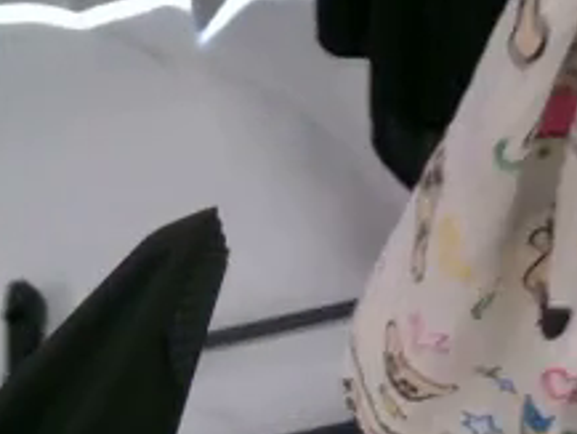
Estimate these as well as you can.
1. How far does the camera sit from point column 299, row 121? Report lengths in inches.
49.5 inches.
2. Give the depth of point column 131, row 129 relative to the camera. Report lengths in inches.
49.8 inches.
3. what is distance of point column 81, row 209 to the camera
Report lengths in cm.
118.2 centimetres.
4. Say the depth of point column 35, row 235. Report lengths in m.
1.159 metres.
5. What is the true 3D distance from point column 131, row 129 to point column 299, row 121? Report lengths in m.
0.224 metres.
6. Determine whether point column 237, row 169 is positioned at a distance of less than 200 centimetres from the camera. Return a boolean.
True
